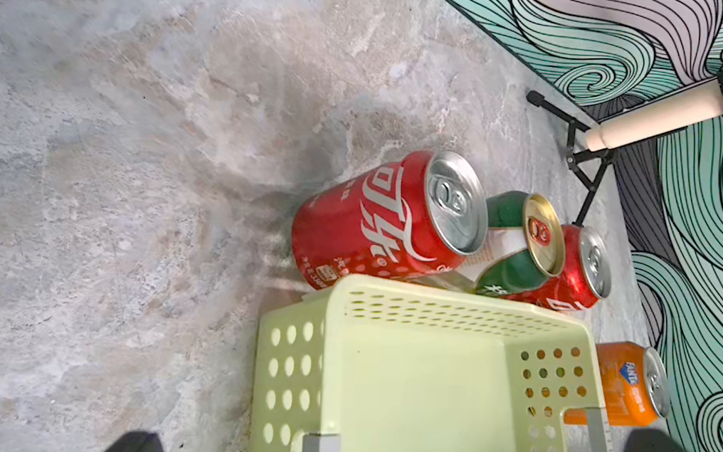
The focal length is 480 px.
Input: Which has more distance from the camera: pixel (146,361) or pixel (401,451)?
Output: pixel (401,451)
Input: Which has more distance from the camera: pixel (278,258) or pixel (652,25)?
Output: pixel (652,25)
Input: Which has more distance from the camera: pixel (700,350) or pixel (299,286)?
Output: pixel (700,350)
